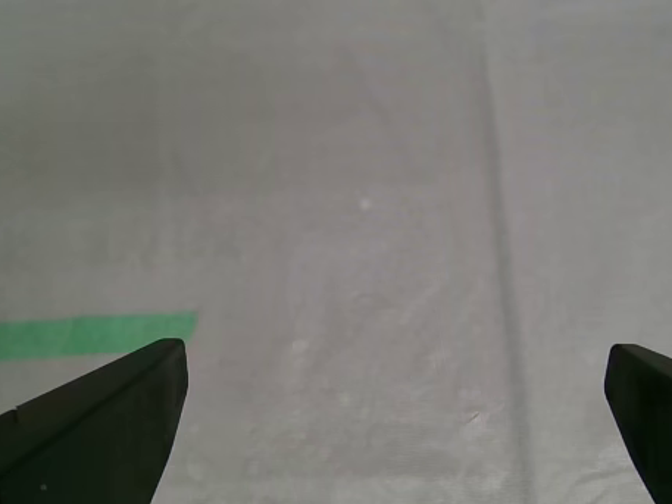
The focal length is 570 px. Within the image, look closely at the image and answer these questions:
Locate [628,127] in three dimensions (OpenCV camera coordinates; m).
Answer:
(0.165, -0.071, 0.317)

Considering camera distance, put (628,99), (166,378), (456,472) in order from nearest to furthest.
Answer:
(166,378)
(456,472)
(628,99)

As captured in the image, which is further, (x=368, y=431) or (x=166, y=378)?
(x=368, y=431)

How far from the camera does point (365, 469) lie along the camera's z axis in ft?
0.924

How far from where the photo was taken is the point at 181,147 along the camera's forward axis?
302 millimetres

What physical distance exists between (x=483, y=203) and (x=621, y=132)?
0.299 ft

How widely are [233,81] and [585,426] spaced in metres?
0.262

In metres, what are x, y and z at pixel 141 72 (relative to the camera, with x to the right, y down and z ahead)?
(-0.103, -0.096, 0.306)

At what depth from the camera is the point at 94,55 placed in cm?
30.6

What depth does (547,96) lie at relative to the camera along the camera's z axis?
0.318 meters

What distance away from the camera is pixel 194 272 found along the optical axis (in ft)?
0.962

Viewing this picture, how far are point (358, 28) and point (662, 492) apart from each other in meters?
0.283

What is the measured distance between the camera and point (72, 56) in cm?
30.5

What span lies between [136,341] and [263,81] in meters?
0.152

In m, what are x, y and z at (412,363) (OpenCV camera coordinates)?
(0.040, 0.058, 0.293)

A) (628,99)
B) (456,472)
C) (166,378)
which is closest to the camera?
(166,378)

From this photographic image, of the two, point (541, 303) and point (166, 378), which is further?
point (541, 303)

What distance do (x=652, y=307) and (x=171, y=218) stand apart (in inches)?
10.27

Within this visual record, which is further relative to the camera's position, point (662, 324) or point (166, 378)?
point (662, 324)

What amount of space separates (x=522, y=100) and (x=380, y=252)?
0.118 m

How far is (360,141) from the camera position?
309 millimetres

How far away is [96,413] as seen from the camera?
0.075 metres

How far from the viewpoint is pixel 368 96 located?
0.313 meters
